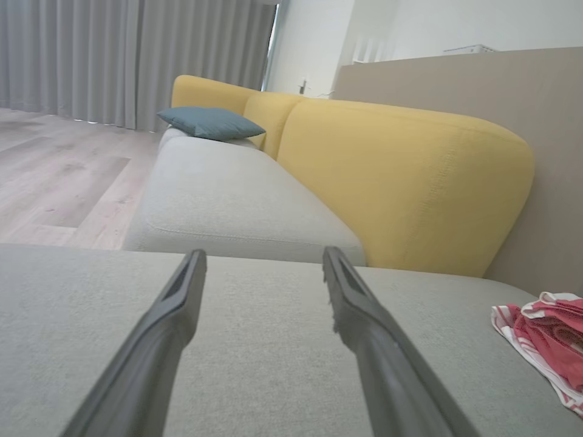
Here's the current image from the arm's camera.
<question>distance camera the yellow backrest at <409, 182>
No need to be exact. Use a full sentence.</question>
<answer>Relative to the camera, the yellow backrest at <409, 182> sits at a depth of 71 cm.</answer>
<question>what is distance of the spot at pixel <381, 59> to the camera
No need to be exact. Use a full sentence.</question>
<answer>The spot at pixel <381, 59> is at a depth of 185 cm.</answer>
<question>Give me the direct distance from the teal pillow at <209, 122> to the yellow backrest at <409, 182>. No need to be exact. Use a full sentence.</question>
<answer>A straight line from the teal pillow at <209, 122> to the yellow backrest at <409, 182> would be 124 cm long.</answer>
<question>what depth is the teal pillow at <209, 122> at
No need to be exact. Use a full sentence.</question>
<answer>Seen from the camera, the teal pillow at <209, 122> lies at a depth of 161 cm.</answer>
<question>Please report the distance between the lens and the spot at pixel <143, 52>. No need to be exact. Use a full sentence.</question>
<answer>Along the camera's viewing axis, the spot at pixel <143, 52> is 307 cm out.</answer>
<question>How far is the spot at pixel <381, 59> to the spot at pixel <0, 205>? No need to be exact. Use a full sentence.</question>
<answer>The 3D distance between the spot at pixel <381, 59> and the spot at pixel <0, 205> comes to 208 cm.</answer>
